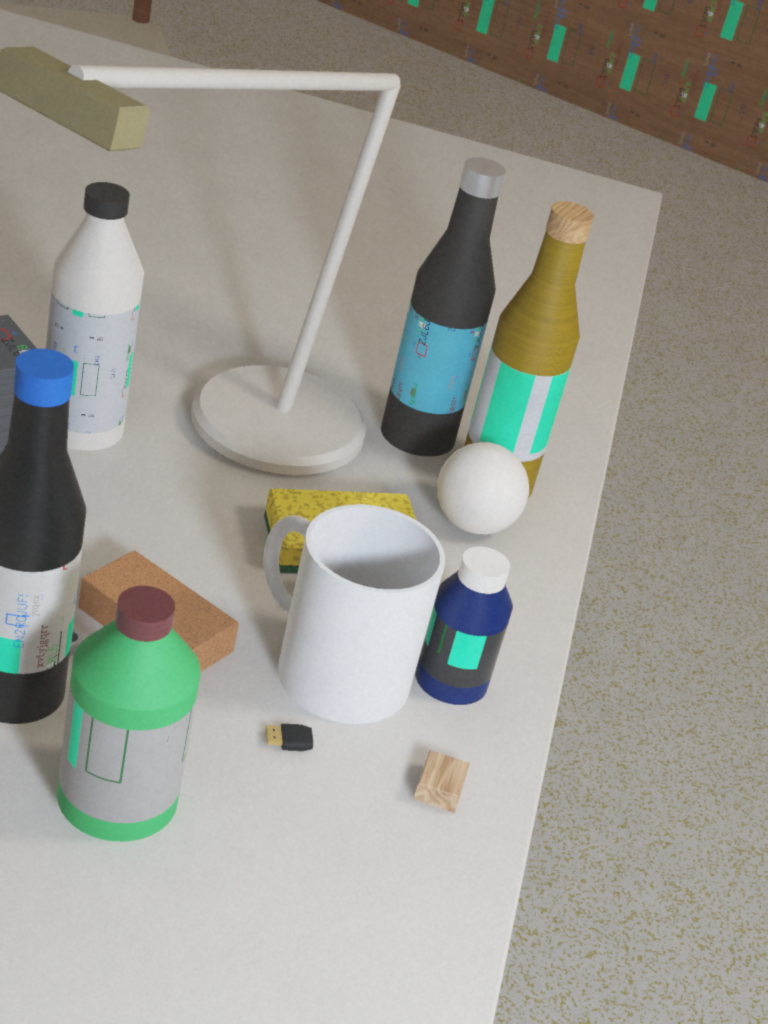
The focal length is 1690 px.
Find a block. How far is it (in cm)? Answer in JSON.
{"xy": [441, 781], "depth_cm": 100.0}
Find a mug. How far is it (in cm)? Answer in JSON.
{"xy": [347, 623], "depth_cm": 100.1}
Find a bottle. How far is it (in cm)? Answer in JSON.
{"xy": [38, 540], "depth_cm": 91.1}
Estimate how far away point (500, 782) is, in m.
1.03
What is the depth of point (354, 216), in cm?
122.0
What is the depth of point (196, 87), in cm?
100.0
